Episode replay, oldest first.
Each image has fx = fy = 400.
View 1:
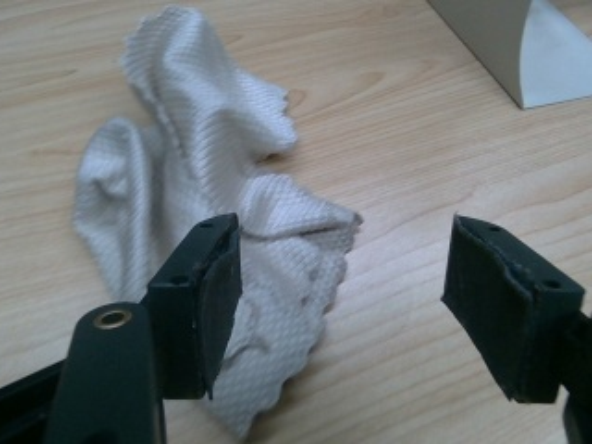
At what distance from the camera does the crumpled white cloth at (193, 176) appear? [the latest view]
0.150 m
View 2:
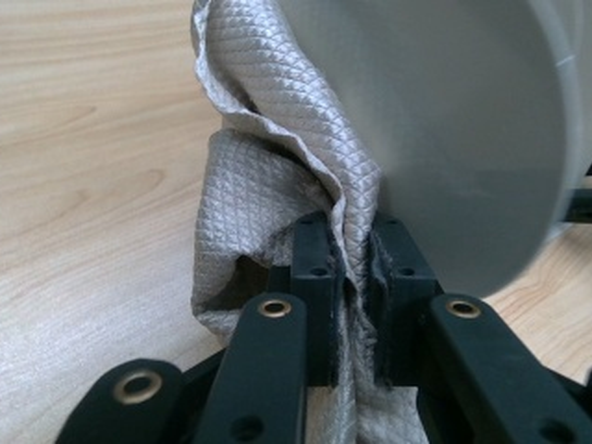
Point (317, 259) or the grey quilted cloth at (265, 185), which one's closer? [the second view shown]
point (317, 259)
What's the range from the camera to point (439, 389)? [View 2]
0.070 m
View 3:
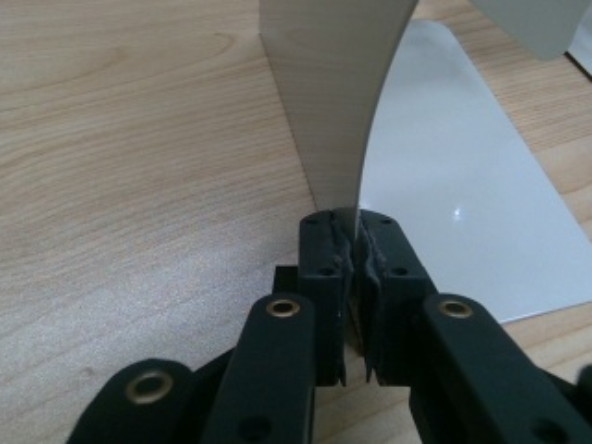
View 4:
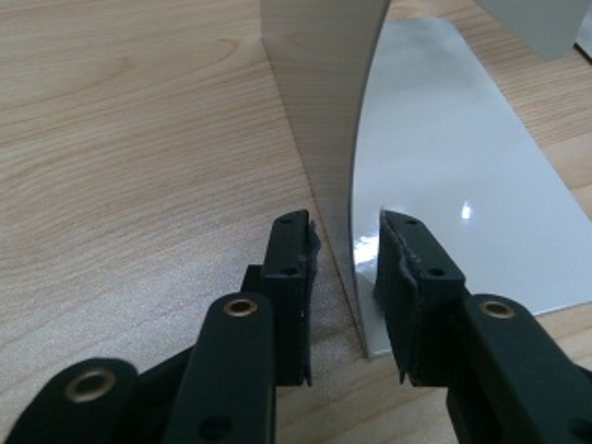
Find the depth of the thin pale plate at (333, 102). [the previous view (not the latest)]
0.087 m
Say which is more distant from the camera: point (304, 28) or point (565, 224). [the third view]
point (565, 224)
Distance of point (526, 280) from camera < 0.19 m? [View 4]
yes
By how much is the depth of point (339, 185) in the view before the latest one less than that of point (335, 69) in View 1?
0.148 m
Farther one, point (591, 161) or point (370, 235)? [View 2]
point (591, 161)
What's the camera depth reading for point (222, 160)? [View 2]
0.110 m
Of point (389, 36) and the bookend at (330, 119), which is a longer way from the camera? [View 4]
point (389, 36)
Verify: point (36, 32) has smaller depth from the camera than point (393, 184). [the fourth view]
no
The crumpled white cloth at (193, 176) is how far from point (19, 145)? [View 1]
0.110 m
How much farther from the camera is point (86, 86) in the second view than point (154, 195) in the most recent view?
0.135 m
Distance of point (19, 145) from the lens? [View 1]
0.197 m
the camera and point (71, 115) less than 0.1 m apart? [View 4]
no
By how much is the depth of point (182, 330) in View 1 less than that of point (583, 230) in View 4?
0.055 m
